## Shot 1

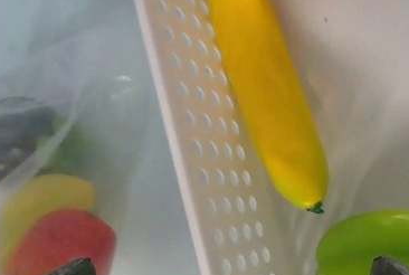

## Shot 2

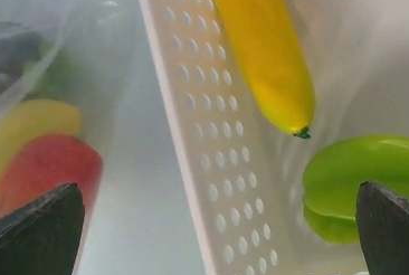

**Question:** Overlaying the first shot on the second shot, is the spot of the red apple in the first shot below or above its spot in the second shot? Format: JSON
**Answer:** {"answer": "below"}

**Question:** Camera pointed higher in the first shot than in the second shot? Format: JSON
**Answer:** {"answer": "yes"}

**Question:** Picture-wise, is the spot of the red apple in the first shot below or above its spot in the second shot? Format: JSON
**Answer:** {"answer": "below"}

